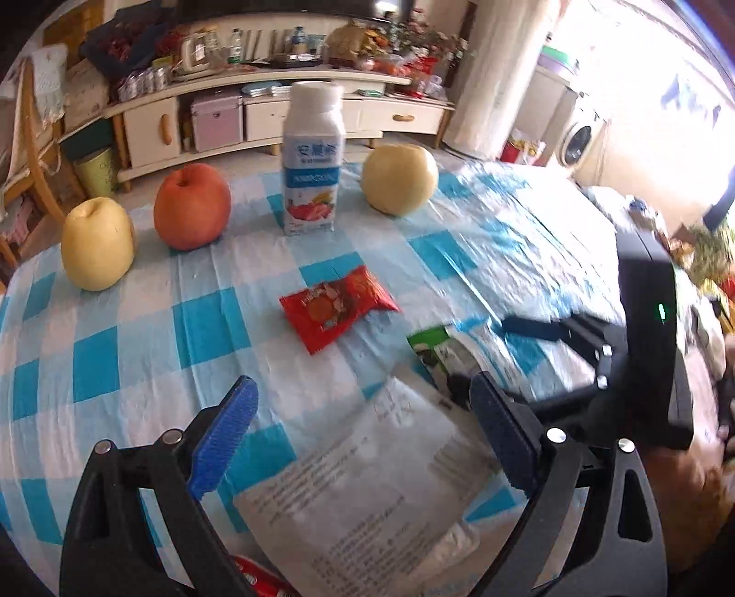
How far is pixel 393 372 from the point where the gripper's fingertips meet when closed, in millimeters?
64

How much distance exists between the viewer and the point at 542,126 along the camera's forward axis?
1.527 m

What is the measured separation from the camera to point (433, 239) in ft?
0.924

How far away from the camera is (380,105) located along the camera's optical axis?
3.843 ft

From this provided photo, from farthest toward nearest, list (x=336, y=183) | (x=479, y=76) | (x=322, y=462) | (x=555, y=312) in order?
(x=479, y=76) → (x=555, y=312) → (x=336, y=183) → (x=322, y=462)

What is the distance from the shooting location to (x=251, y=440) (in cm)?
14.4

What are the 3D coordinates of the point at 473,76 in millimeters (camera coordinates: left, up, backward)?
(-628, 1276, -1132)

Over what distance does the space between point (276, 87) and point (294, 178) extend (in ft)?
3.831

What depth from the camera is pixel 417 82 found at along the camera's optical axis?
112.9cm

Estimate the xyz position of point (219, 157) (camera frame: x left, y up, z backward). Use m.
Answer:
(0.687, 0.679, -1.094)

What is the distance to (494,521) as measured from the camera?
129mm

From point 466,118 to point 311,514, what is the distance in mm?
1816

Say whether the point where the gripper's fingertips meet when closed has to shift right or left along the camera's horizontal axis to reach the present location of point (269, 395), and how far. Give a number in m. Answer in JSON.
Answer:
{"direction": "left", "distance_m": 0.059}

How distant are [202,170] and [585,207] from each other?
0.740 metres

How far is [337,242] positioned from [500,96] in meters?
1.654

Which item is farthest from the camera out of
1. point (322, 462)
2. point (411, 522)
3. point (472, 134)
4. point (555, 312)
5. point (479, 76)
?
point (472, 134)

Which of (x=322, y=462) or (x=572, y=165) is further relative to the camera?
(x=572, y=165)

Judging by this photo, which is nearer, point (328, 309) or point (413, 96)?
point (328, 309)

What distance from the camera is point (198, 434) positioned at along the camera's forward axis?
6.8cm

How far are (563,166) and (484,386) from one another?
2566 mm

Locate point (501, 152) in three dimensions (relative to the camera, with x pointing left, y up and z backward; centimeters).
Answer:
(-97.7, 103.8, -161.4)

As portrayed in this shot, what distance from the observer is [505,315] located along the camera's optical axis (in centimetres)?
23.9

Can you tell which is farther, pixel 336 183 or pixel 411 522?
pixel 336 183

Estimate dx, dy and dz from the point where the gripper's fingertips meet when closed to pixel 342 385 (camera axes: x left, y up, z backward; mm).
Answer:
(13, -21, -47)

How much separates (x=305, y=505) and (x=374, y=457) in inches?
1.71

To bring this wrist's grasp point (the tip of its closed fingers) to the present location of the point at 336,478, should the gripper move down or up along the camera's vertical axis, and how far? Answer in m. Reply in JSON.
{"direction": "down", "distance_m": 0.053}

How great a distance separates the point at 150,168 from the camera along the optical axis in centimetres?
88.0
